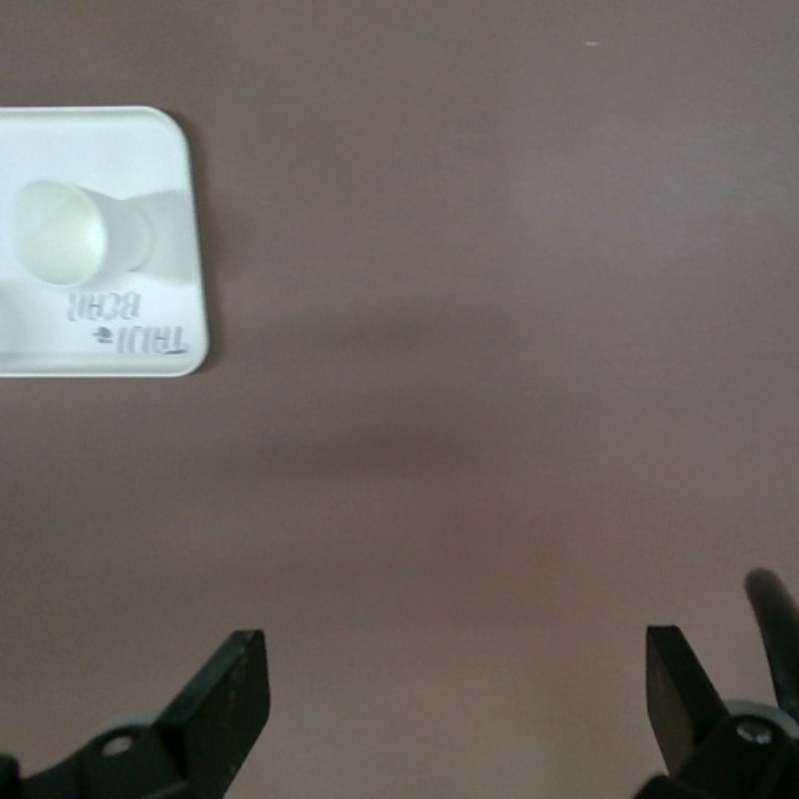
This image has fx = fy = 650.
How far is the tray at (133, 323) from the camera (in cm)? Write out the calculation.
Real size ≈ 22.3 cm
Edge pixels: (84, 109), (84, 375)
Size in pixels = 375 − 109 = 266 px
Depth = focal length × real size ÷ size in pixels = 650 × 22.3 ÷ 266 = 54.5 cm
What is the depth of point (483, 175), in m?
0.522
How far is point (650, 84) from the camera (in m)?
0.502
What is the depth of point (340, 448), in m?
0.581
